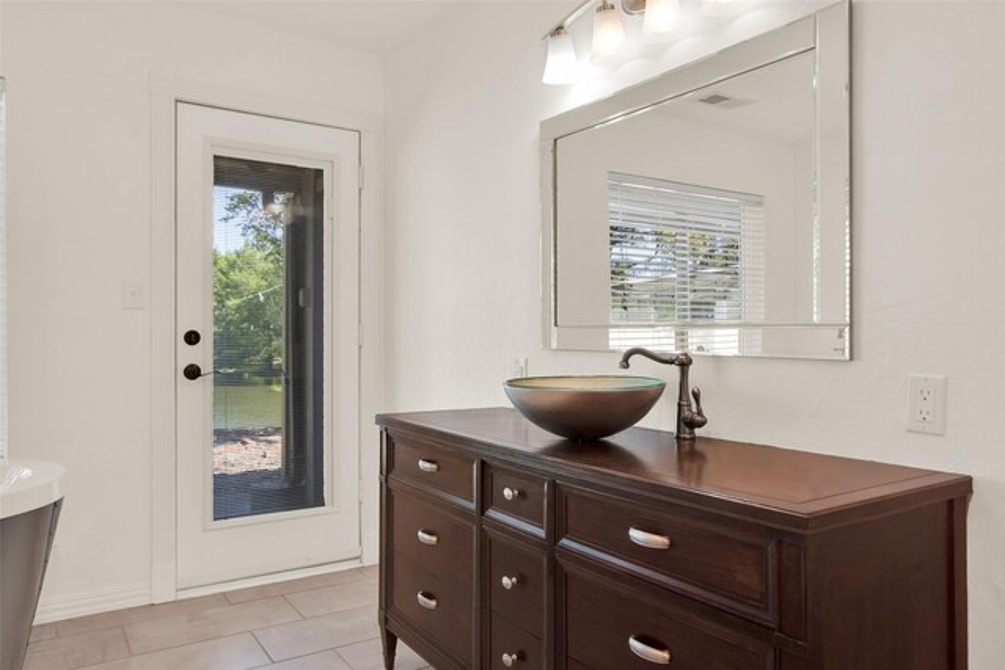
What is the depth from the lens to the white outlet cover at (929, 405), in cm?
142.9
